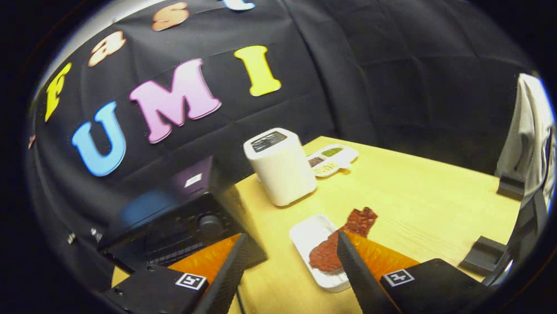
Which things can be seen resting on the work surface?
Black box-shaped device, white rounded appliance, white dishes, reddish-brown item
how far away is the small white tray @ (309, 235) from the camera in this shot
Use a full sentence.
Relative to the camera, the small white tray @ (309, 235) sits at a depth of 27.0 cm.
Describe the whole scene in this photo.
A wide-angle view looks over a pale yellow tabletop with a black box-shaped device, a white rounded appliance and white dishes, one holding a reddish-brown item. Behind it hangs a dark cloth with colourful letters, including a large "UMI". Two black and orange gripper fingers reach in from the bottom edge.
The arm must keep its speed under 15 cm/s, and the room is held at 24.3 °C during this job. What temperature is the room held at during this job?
The room is held at 24.3 °C.
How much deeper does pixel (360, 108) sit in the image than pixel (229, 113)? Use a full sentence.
The additional distance from the camera to pixel (360, 108), beyond pixel (229, 113), is 13.6 cm.
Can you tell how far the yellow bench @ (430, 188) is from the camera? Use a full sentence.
Looking through the camera, the yellow bench @ (430, 188) is about 27.3 cm away.
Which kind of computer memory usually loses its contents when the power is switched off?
RAM
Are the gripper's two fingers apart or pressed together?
Apart
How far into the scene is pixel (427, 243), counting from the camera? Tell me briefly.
The camera depth at pixel (427, 243) is 17.6 cm.
